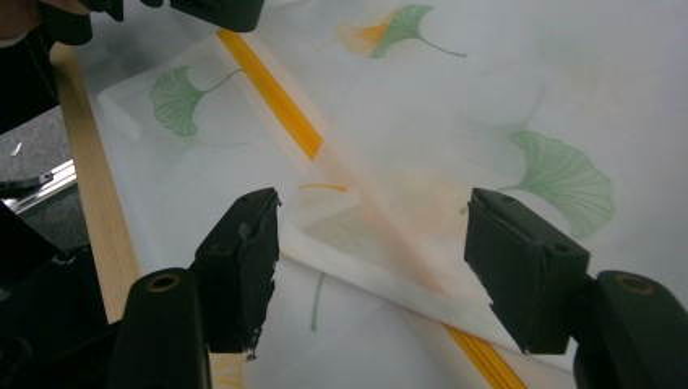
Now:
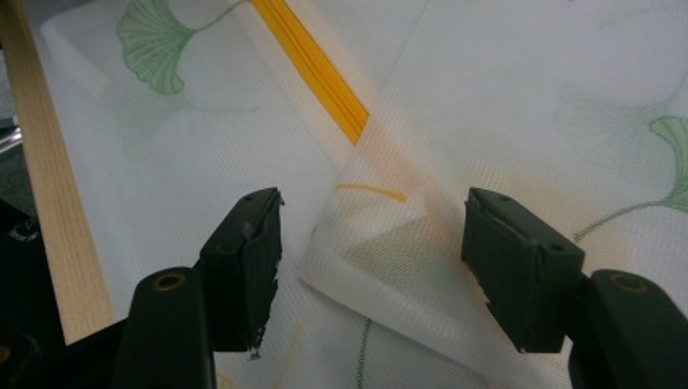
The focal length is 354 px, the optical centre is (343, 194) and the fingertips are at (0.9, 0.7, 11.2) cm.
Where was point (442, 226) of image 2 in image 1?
[372, 211]
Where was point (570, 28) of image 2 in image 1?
[462, 76]
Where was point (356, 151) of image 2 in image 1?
[313, 163]
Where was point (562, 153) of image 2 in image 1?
[455, 158]
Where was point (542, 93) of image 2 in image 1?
[443, 119]
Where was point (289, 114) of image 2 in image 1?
[269, 144]
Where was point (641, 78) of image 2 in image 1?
[508, 107]
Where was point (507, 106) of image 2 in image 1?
[418, 128]
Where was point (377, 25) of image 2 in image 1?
[329, 80]
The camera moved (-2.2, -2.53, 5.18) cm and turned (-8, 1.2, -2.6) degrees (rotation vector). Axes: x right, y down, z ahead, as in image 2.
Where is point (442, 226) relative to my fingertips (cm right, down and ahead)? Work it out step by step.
Same point in image 1: (372, 211)
Lens distortion: small
Without the rotation = (372, 211) rotated by (8, -1.2, 2.6) degrees = (365, 163)
Shift in x = 365 - 442 = -77 px
Pixels from centre = 365 - 343 = 22 px
Depth = (focal length * move right - pixels from centre * move ahead) / shift = (354 * (-2.2) - 22 * 5.18) / (-77) = (-778.8 - 113.96) / (-77) = -892.76 / (-77) = 11.6 cm
Right of the camera = (x - centre x) * depth / focal length = (442 - 343) * 11.6 / 354 = 3.2 cm
Down from the camera = (y - centre y) * depth / focal length = (226 - 194) * 11.6 / 354 = 1.0 cm
From the fingertips = (right, down, depth) - fingertips = (3.2, 1.0, 11.6) - (0.9, 0.7, 11.2) = (2.3, 0.3, 0.4) cm
If I closed now, would that point be between the fingertips? maybe
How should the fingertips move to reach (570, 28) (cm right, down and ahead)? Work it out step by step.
Same point in image 1: (462, 76)
Lens distortion: small
Without the rotation = (462, 76) rotated by (8, -1.2, 2.6) degrees = (467, 25)
Shift in x = 467 - 570 = -103 px
Pixels from centre = 467 - 343 = 124 px
Depth = (focal length * move right - pixels from centre * move ahead) / shift = (354 * (-2.2) - 124 * 5.18) / (-103) = (-778.8 - 642.32) / (-103) = -1421.12 / (-103) = 13.8 cm
Right of the camera ≈ 9.0 cm
Down from the camera ≈ -6.6 cm
From the fingertips = (right, down, depth) - fingertips = (9.0, -6.6, 13.8) - (0.9, 0.7, 11.2) = (8.1, -7.3, 2.6) cm
If I closed now, would that point be between the fingertips? no
